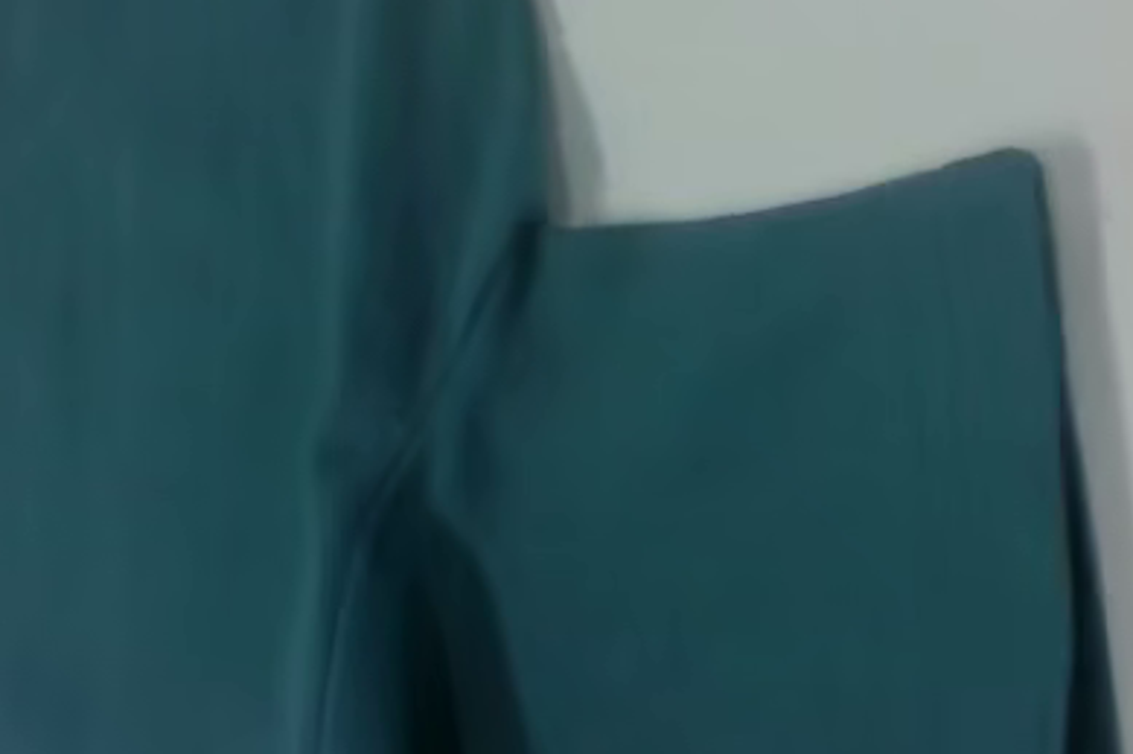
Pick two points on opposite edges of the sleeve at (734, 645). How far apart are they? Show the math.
Real size ≈ 9.2 cm
Edge pixels: (430, 681), (1096, 603)
Size in pixels = √((1096 - 430)² + (681 - 603)²) = 671 px
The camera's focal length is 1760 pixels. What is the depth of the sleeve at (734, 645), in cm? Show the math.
Depth = focal length × real size / size in pixels = 1760 × 9.2 / 671 = 24.1 cm
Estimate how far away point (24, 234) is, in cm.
34.7
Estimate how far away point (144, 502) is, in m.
0.301
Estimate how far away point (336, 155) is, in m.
0.301
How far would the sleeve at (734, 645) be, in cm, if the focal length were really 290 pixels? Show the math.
Depth = focal length × real size / size in pixels = 290 × 9.2 / 671 = 4.0 cm
